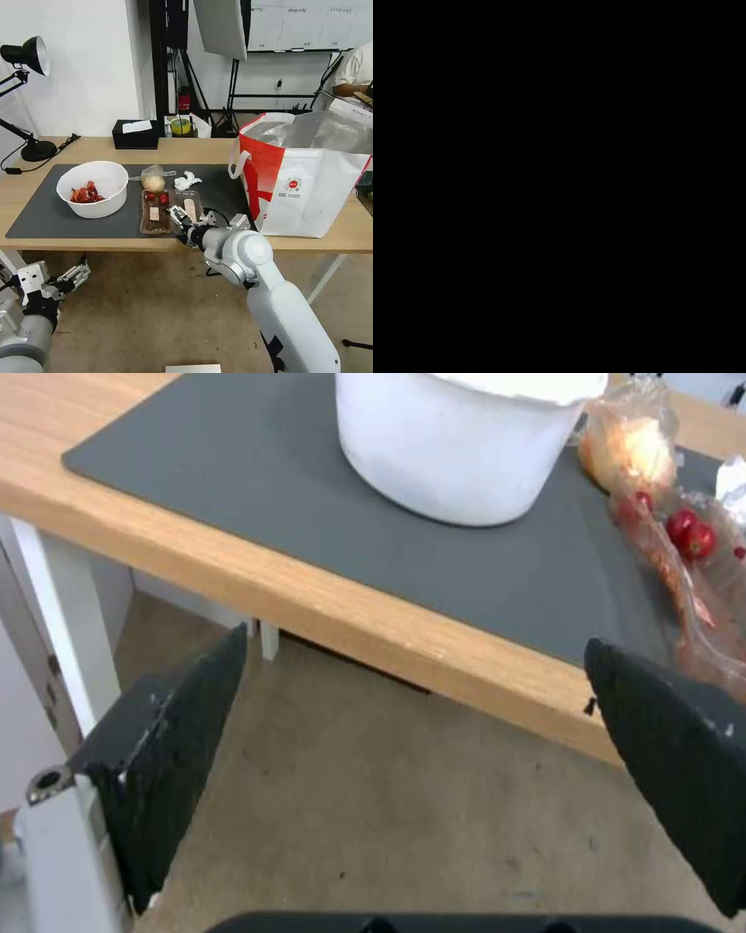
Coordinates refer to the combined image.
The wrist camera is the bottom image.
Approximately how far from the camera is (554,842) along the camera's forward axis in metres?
1.04

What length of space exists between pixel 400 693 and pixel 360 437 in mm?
959

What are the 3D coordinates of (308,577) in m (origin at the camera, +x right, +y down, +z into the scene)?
(-0.042, -0.037, 0.268)

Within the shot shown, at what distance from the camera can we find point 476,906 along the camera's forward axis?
0.93m

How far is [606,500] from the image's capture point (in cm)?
38.8

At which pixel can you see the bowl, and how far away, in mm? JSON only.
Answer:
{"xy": [463, 425], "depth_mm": 262}

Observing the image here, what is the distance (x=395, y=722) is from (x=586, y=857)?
21.88 inches

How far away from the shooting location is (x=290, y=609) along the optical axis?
261 millimetres

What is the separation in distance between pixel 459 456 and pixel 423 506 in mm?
44

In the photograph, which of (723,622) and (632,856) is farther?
(632,856)

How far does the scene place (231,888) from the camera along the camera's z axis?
89.8cm

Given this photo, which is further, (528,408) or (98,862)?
(528,408)

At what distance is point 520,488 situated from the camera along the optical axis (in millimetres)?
310

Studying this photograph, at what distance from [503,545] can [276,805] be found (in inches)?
33.26

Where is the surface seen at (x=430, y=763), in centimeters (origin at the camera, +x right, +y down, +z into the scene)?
(15.5, 22.5, 111.8)

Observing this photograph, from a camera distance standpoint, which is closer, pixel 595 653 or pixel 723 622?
pixel 595 653

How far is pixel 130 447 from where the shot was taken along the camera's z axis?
0.30m

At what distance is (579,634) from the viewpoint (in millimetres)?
277
